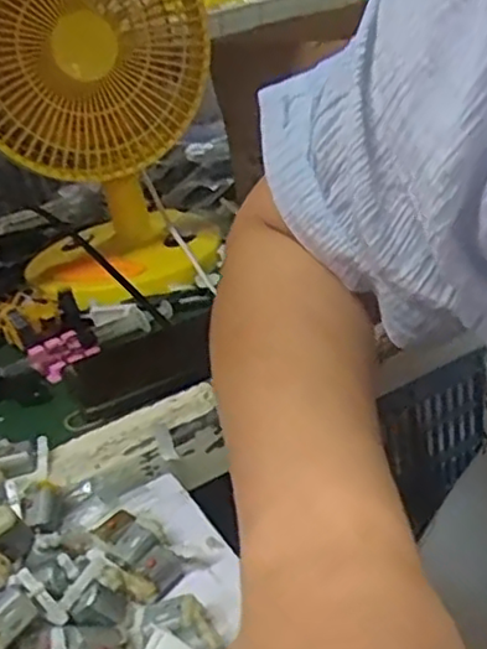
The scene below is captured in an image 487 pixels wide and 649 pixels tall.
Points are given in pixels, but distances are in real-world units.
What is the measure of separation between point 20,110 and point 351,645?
550mm

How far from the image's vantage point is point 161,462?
496 mm

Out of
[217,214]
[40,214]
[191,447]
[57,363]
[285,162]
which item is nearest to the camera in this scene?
[285,162]

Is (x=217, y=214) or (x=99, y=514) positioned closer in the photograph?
(x=99, y=514)

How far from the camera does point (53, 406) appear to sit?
1.882 ft

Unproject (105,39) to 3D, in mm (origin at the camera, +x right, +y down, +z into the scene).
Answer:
(-119, -248, 679)

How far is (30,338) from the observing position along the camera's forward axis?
655mm

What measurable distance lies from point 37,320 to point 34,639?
344mm

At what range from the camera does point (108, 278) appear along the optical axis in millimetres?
718

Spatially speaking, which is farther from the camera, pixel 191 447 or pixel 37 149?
pixel 37 149

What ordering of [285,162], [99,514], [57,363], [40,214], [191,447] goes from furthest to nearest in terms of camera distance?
[40,214]
[57,363]
[191,447]
[99,514]
[285,162]

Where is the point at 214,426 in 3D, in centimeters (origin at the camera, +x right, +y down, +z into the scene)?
(-1.8, 6.6, 51.1)

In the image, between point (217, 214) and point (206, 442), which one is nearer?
point (206, 442)

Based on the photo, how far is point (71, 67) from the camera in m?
0.653

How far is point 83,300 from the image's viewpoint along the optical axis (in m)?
0.694

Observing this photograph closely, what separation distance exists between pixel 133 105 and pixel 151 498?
362mm

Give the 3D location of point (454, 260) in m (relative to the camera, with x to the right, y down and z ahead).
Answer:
(0.077, -0.023, 0.283)

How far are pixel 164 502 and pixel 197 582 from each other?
0.224ft

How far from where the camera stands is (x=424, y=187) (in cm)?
26.9

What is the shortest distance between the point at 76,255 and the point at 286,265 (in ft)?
1.552

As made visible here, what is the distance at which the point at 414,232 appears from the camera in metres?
0.319

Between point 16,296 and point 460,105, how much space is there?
1.787ft

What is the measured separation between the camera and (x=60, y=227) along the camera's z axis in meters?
0.944
